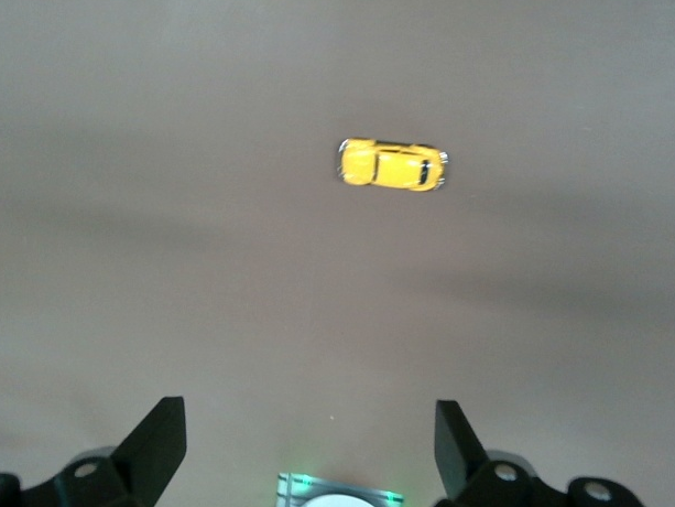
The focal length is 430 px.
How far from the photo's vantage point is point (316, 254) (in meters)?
0.507

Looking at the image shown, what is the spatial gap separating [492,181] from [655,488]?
498 mm

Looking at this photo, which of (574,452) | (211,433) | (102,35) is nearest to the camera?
(102,35)

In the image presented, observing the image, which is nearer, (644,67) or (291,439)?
(644,67)

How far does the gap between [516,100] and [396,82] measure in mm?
121

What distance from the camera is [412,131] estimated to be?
0.444 m

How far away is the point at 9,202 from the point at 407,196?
0.490 metres

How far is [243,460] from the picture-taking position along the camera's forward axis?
0.650 metres

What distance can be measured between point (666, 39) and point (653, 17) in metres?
0.024

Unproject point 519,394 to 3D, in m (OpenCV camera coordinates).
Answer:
(0.235, 0.182, 0.545)

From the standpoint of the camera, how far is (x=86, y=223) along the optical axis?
1.729 feet

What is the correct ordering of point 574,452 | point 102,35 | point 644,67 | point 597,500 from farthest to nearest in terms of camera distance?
point 574,452, point 102,35, point 644,67, point 597,500

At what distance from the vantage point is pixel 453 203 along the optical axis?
46.6 cm

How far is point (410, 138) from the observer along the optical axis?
0.447 metres

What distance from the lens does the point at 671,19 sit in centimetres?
38.1

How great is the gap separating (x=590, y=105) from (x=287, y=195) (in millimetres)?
324

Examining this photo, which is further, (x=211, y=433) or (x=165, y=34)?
(x=211, y=433)

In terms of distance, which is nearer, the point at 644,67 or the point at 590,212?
the point at 644,67

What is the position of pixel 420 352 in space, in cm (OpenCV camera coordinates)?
(10.5, 12.5, 53.9)

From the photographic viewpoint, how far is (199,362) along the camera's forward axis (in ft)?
1.925

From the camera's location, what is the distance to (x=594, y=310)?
0.491 metres

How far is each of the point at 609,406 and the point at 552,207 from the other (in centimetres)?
28.3

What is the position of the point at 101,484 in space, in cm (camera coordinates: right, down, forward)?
(-5.6, 5.5, 10.2)
